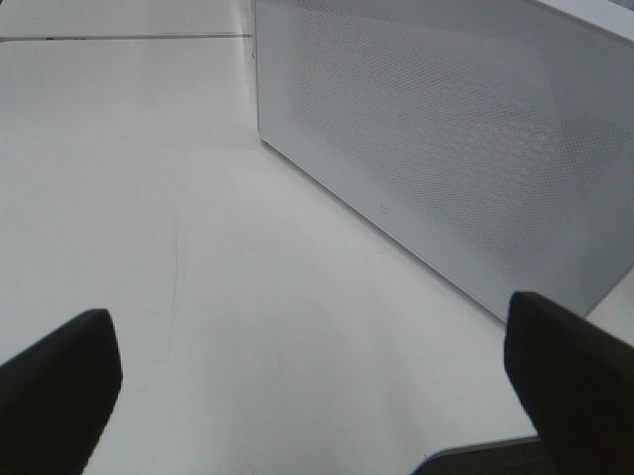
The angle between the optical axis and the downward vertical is 39 degrees.
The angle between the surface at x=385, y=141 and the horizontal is 90 degrees.
